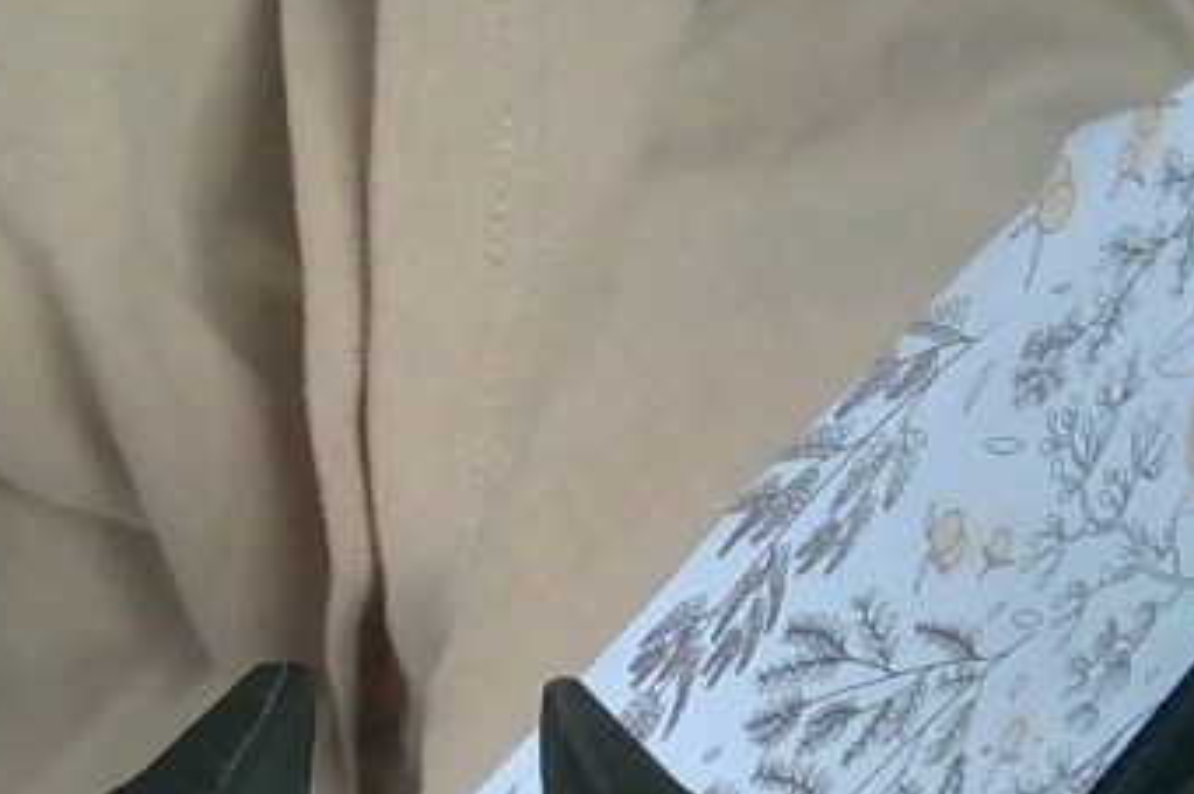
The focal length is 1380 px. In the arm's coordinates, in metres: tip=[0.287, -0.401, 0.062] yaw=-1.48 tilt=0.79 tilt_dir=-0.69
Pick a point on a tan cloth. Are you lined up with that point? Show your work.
Tan cloth: at (40, 204)
Going straight down, the gripper lands at: (410, 692)
Error right in the picture ≈ -0.028 m
Error up in the picture ≈ 0.052 m
Picture right, in the arm's axes = (cos(yaw), sin(yaw)) = (cos(-1.48), sin(-1.48)) = (0.091, -0.996)
Picture up, in the arm's axes = (-sin(yaw), cos(yaw)) = (0.996, 0.091)
Move = error right * picture right + error up * picture up = -0.028 * (0.091, -0.996) + 0.052 * (0.996, 0.091) = (0.049, 0.033) m
Goal = tip + move = (0.287, -0.401) + (0.049, 0.033) = (0.336, -0.368) m
Length of the move = sqrt(0.049^2 + 0.033^2) = 0.059 m
Lined up (within 0.02 m)? 0.059 >= 0.02, so no
